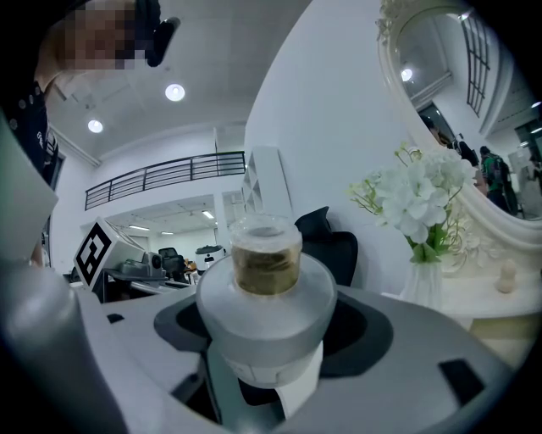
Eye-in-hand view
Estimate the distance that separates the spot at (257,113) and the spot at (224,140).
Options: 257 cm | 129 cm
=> 257 cm
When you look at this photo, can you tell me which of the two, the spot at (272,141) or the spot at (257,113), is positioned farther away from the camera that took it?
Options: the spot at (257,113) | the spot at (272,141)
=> the spot at (257,113)
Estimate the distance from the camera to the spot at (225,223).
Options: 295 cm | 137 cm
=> 295 cm
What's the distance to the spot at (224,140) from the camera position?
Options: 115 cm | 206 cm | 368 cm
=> 368 cm
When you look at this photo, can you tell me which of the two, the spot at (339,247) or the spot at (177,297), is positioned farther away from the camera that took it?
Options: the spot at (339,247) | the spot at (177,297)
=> the spot at (339,247)
